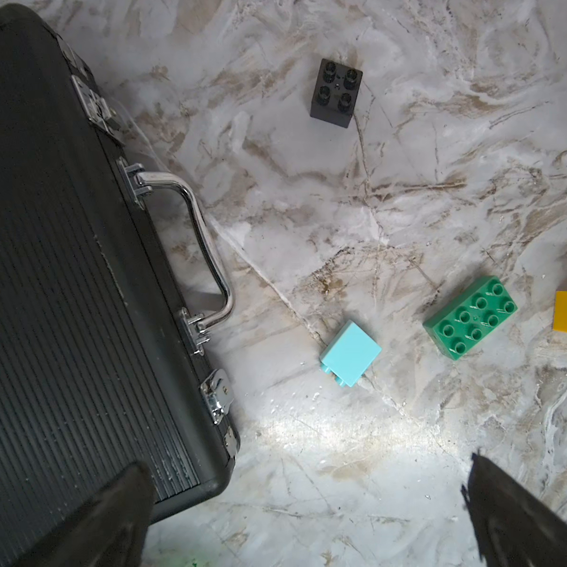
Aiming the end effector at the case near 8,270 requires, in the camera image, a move up.
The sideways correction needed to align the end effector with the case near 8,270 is 17.6 cm to the left.
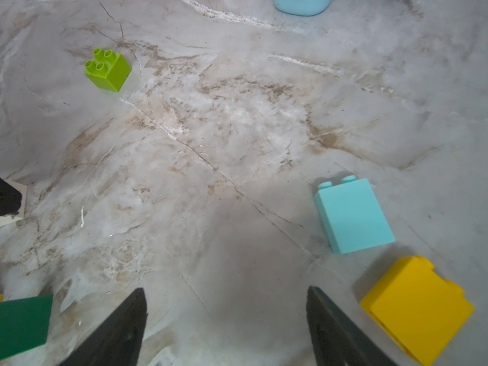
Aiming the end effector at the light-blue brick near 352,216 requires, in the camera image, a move up.
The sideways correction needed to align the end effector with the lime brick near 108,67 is 12.4 cm to the left.
